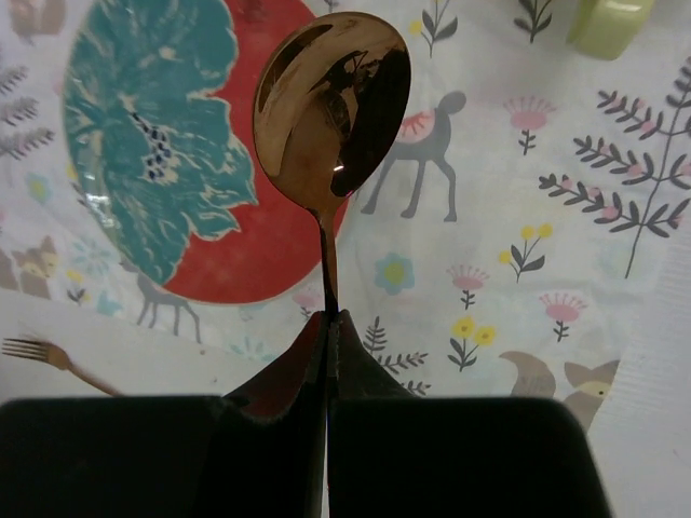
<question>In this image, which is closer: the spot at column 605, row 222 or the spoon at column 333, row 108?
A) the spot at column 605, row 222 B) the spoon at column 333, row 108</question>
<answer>B</answer>
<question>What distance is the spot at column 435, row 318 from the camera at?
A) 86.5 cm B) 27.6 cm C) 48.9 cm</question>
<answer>B</answer>
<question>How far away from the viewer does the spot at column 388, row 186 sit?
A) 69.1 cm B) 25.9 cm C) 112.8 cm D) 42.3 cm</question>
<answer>B</answer>
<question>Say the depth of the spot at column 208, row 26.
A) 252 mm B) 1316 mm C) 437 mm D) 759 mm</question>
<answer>A</answer>
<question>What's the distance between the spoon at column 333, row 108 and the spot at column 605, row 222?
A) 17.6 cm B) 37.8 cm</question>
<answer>A</answer>
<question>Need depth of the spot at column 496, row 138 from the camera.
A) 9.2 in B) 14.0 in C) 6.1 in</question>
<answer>A</answer>
